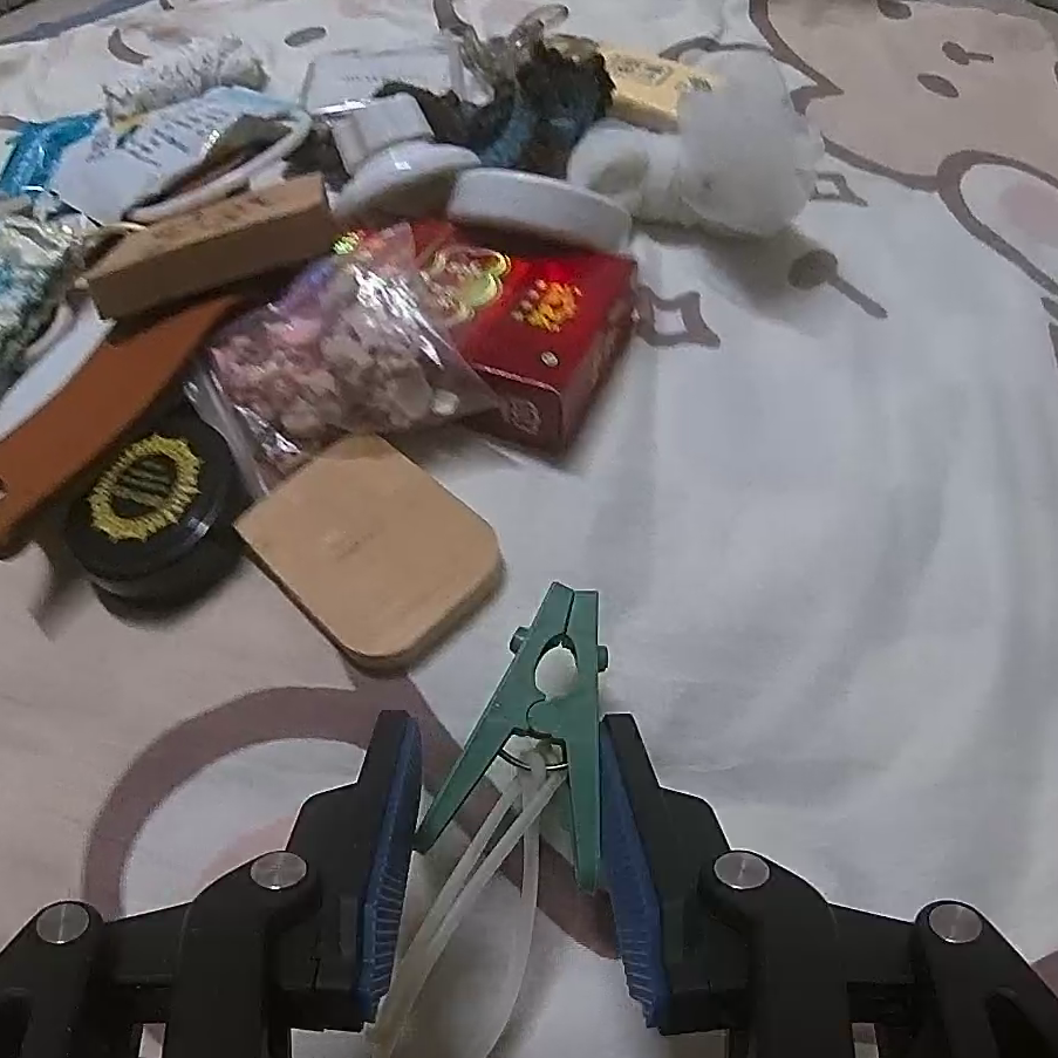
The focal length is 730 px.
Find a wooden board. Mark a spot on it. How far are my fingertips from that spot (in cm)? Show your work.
Where the fingertips would meet: at (512, 751), depth ≈ 12.9 cm
Wooden board: at (374, 548), depth ≈ 15.8 cm
Ahead = object depth − fingertip depth = 15.8 − 12.9 = 2.9 cm
Right of the fingertips ≈ -3.0 cm
Down from the fingertips ≈ -3.7 cm
Distance = √(ahead² + right² + down²) = √(2.9² + (-3.0)² + (-3.7)²) = 5.6 cm
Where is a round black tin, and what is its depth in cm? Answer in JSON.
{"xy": [151, 496], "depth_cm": 15.9}
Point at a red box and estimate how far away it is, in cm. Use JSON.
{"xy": [550, 320], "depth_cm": 16.9}
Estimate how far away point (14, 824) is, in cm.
13.4
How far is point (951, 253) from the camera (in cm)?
21.0
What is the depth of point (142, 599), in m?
0.163
